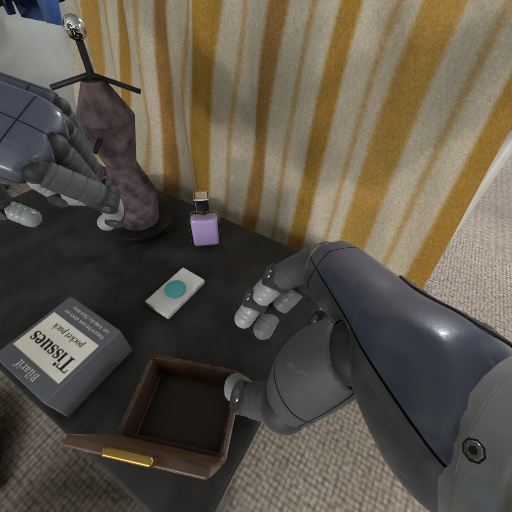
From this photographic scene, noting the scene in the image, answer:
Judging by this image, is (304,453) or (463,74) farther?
(304,453)

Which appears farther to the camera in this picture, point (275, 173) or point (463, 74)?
point (275, 173)

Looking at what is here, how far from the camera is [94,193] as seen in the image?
7.55 inches

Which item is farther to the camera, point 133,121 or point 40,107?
point 133,121

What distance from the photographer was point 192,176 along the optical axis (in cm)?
57.9

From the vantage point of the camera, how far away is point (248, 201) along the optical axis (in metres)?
0.523

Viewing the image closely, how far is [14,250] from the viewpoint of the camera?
41.1 centimetres

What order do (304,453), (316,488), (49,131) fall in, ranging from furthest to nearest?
(304,453) → (316,488) → (49,131)

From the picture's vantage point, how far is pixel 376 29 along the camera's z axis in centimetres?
31.0

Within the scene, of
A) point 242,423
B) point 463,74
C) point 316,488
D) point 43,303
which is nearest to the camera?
point 242,423

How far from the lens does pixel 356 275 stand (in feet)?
0.342

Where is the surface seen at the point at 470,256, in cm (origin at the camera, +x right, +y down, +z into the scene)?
(100.0, 0.2, 129.4)

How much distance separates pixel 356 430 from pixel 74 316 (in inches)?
32.20

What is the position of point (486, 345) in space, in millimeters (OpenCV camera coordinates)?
(56, 22, 68)

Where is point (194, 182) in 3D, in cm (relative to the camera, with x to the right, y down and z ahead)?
(-12.9, -15.4, 58.2)

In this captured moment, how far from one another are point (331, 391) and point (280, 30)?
17.67 inches

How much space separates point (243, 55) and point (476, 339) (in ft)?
1.564

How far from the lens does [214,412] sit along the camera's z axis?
0.891 ft

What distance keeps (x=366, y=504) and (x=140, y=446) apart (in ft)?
2.571

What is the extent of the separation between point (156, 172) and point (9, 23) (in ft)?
6.094

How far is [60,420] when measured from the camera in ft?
0.871

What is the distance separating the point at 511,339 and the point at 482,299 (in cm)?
17.4

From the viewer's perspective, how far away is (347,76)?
34.5cm
